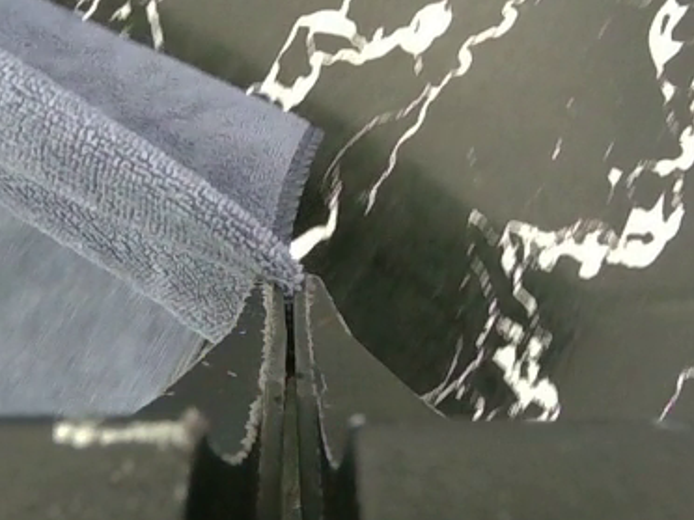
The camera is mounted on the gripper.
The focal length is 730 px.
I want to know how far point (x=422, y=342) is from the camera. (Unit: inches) The camera is 9.9 inches from point (x=422, y=342).
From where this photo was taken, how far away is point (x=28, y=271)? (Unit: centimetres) Point (x=28, y=271) sits about 23.7 centimetres away.
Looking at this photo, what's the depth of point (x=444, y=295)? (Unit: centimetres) It's 25.4 centimetres away.
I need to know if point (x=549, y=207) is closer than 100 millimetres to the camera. nope
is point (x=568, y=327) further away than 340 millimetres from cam nope
